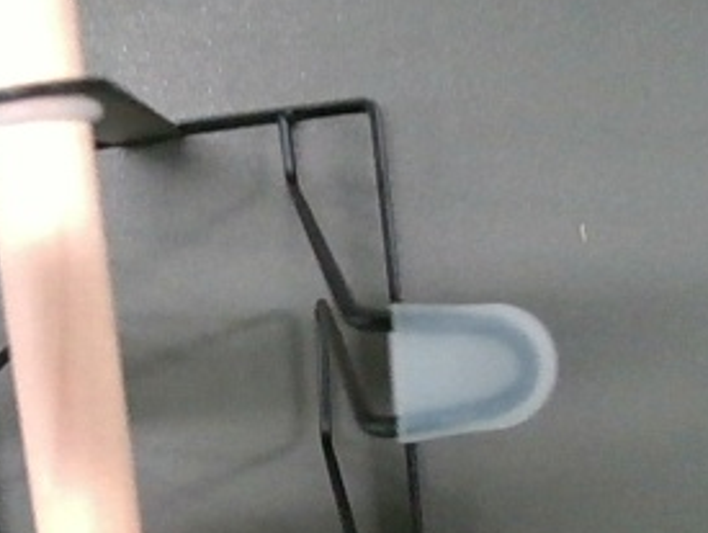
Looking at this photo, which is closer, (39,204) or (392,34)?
(39,204)

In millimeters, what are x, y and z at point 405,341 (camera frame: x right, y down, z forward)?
(7, 11, 151)

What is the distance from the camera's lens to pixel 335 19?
11.71 inches

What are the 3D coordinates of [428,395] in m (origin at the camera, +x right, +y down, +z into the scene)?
(0.011, 0.020, 0.152)

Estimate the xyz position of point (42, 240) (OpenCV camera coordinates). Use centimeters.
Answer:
(-3.7, -0.3, 11.5)

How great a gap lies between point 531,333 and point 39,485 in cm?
7.5

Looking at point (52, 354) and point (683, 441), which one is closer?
point (52, 354)

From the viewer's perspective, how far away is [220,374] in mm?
299

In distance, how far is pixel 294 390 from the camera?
0.991ft

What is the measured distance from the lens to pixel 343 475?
305 millimetres

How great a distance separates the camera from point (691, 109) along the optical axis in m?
0.310

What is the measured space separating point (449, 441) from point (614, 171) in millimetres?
94

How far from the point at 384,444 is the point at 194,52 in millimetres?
129

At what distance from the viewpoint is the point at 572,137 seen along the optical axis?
12.08 inches

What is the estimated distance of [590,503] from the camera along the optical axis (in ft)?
1.031

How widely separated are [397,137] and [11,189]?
196mm

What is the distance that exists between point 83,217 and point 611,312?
0.223m

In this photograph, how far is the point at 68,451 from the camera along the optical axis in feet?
0.386

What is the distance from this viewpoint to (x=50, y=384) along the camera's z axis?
117 millimetres

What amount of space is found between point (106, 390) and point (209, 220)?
179 mm

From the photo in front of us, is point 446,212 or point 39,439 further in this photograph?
point 446,212
